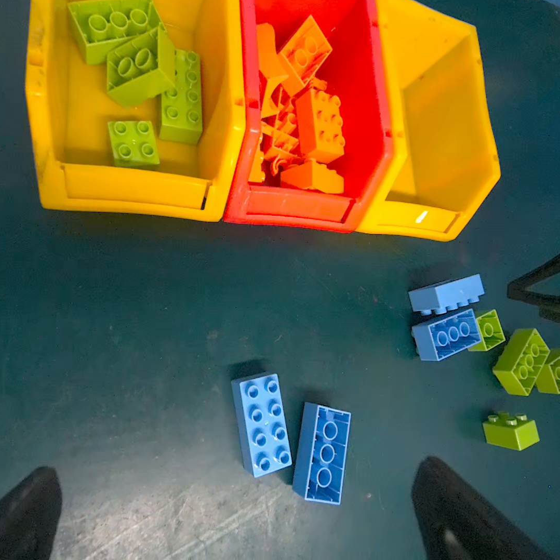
Q: Is the perpendicular distance from the small lime green plastic brick at (181, 117) to the gripper's pointing axis greater than 0.05 meters? Return a boolean.
A: True
Q: which way should the gripper go, right or left, to line up with the upended lime lego at (132, 134)?
A: Left.
